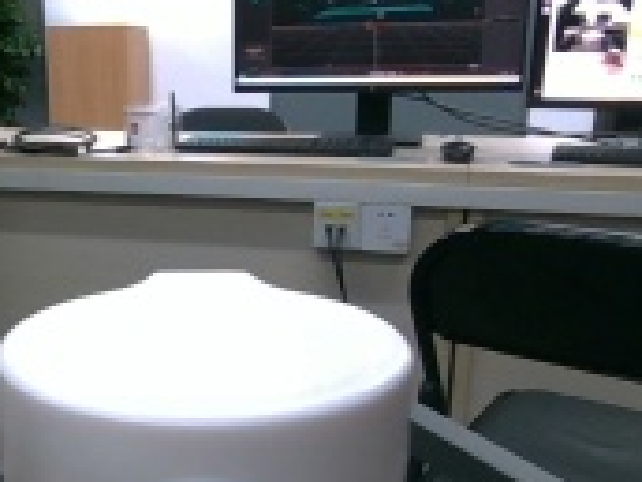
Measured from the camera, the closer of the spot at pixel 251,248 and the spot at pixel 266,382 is the spot at pixel 266,382.
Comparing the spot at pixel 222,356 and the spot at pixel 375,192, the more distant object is the spot at pixel 375,192.
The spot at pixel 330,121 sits 2.26 metres from the camera.
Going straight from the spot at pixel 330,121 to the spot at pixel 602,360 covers 1.43 metres.
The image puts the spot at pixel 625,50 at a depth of 1.66 metres.
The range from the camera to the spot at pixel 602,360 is 0.94 metres.
